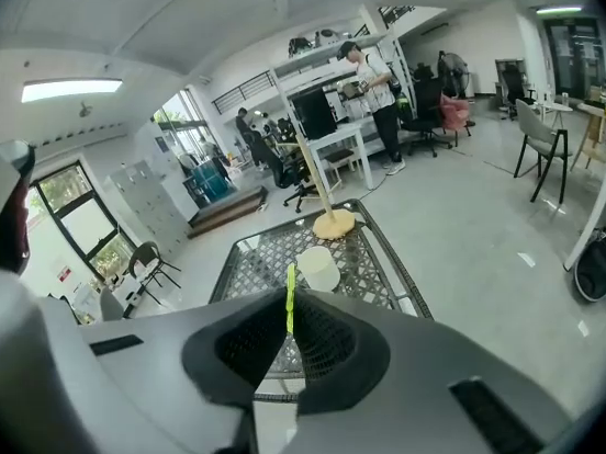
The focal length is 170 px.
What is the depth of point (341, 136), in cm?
159.3
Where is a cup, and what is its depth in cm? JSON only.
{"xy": [316, 264], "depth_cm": 36.0}
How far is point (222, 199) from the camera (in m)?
3.666
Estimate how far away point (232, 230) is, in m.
2.502
